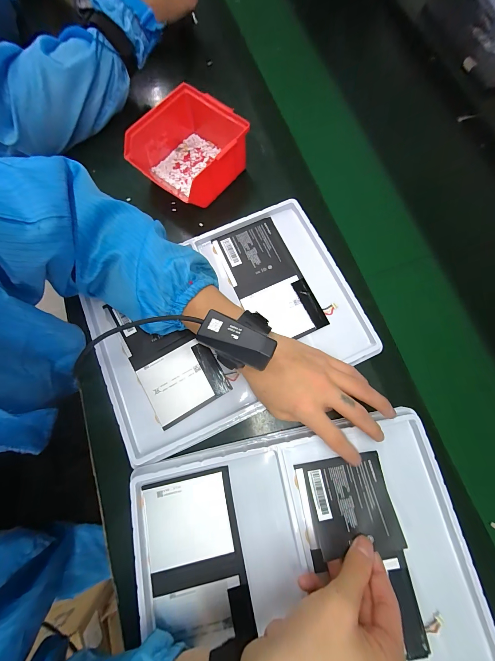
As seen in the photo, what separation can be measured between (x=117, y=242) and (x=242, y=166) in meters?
0.227

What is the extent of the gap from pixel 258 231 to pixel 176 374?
222mm

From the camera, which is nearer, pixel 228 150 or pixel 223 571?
pixel 223 571

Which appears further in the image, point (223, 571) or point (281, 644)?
point (223, 571)

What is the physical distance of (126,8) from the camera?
345 millimetres

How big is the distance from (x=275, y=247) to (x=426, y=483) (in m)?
0.328

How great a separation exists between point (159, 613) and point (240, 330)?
27.9 centimetres

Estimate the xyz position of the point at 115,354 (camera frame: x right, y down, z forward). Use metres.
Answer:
(-0.161, 0.029, 0.310)

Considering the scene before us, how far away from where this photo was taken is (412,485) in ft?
0.893

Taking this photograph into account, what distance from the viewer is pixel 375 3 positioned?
26.35 inches

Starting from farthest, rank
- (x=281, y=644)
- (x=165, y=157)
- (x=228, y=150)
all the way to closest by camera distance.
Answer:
1. (x=165, y=157)
2. (x=228, y=150)
3. (x=281, y=644)

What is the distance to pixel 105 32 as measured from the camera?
35.3cm

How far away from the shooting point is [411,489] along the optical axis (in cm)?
27.2

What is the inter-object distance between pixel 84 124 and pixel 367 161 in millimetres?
717

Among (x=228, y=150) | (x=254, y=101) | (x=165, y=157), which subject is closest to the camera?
(x=228, y=150)

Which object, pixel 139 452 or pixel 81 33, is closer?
pixel 139 452

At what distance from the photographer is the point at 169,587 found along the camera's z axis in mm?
248

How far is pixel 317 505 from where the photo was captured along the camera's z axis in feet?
0.842

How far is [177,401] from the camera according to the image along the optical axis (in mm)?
302

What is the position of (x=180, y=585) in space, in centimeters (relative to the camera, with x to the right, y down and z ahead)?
(-6.6, 24.9, 24.9)

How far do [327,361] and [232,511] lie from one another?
0.618ft

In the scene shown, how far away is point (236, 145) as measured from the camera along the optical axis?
0.328 m

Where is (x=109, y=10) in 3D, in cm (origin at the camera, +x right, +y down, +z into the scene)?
(-18.3, -42.2, 33.6)
